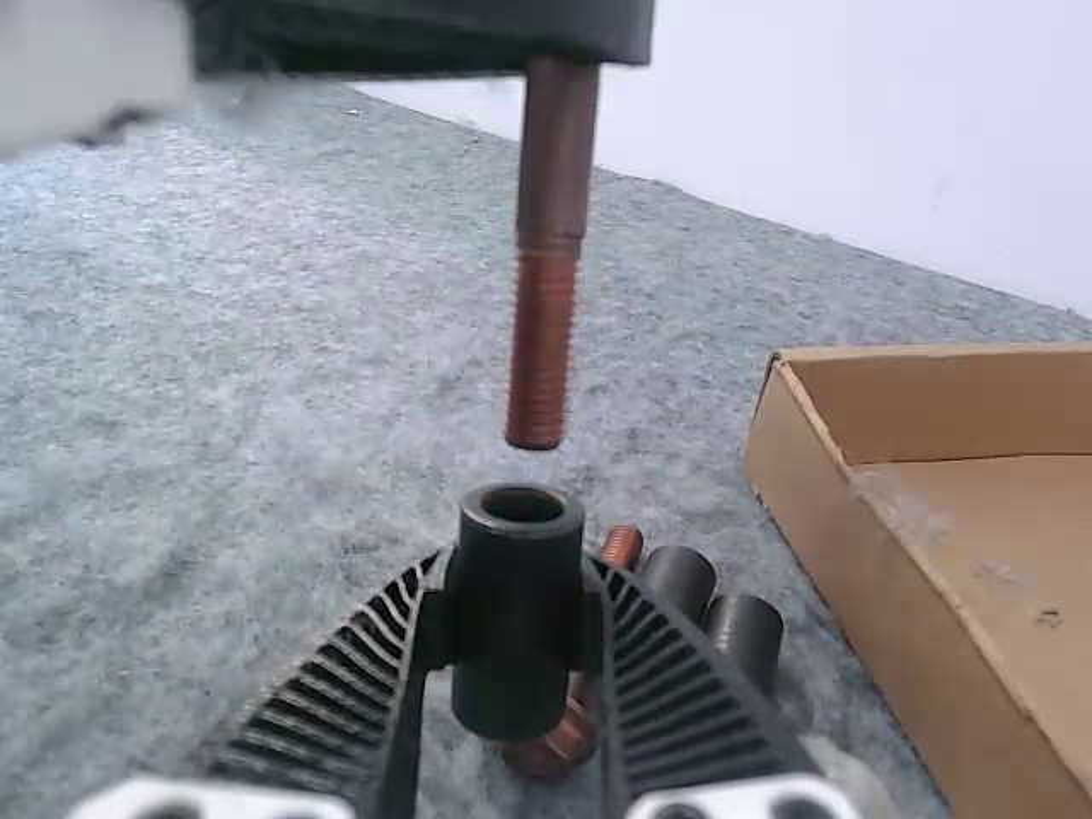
- longest extent of the copper bolt at (563,89): 2.0in
- the copper bolt at (563,89) observed depth: 3.8in
